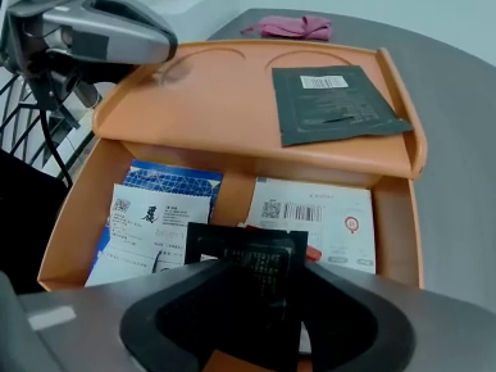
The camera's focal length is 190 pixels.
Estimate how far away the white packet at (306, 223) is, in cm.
14.3
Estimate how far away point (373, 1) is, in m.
0.405
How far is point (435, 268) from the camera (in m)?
0.125
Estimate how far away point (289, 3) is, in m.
0.481
